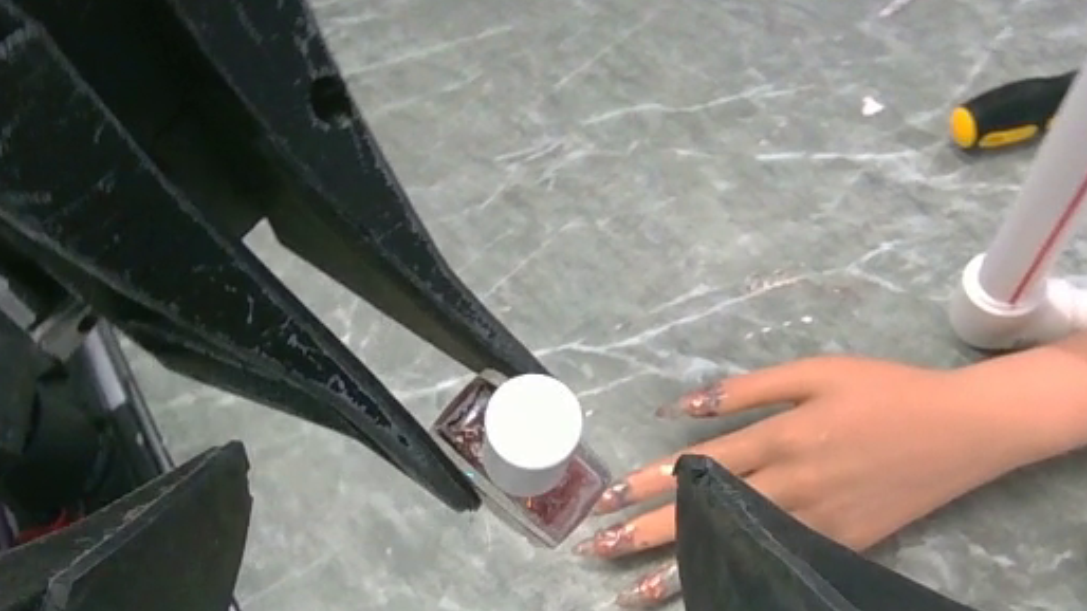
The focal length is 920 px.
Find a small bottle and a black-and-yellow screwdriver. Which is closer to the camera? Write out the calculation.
Small bottle: pixel (510, 421), depth ≈ 14.7 cm
Black-and-yellow screwdriver: pixel (1001, 119), depth ≈ 45.9 cm
Depths: 14.7 < 45.9
Closer to the camera: small bottle
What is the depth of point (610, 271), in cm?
50.1
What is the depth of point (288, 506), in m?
0.487
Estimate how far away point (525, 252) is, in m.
0.518
